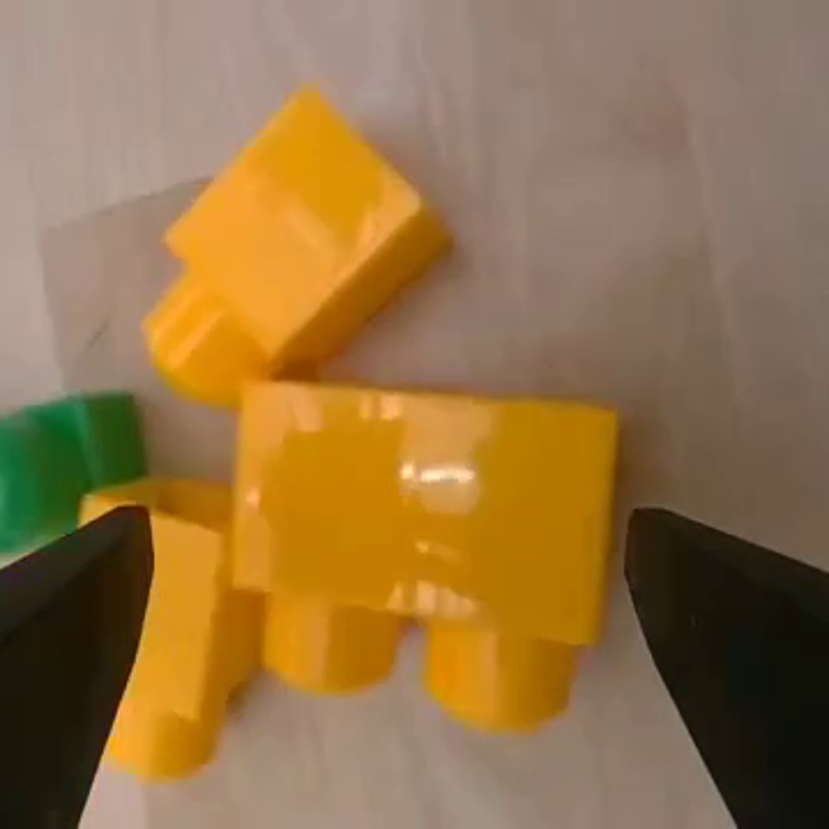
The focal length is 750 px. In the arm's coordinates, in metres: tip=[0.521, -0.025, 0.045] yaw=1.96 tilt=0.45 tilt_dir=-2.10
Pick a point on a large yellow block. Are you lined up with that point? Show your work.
Large yellow block: pixel (424, 512)
Where the gripper would land: (410, 538)
Offset right in the picture ≈ 0.002 m
Offset up in the picture ≈ 0.005 m
Picture right, in the arm's axes = (cos(yaw), sin(yaw)) = (cos(1.96), sin(1.96)) = (-0.379, 0.925)
Picture up, in the arm's axes = (-sin(yaw), cos(yaw)) = (-0.925, -0.379)
Move = offset right × picture right + offset up × picture up = 0.002 × (-0.379, 0.925) + 0.005 × (-0.925, -0.379) = (-0.005, 0.000) m
Goal = tip + move = (0.521, -0.025) + (-0.005, 0.000) = (0.516, -0.025) m
Distance to move = √((-0.005)² + 0.000²) = 0.005 m
Lined up (within 0.02 m)? 0.005 < 0.02, so yes
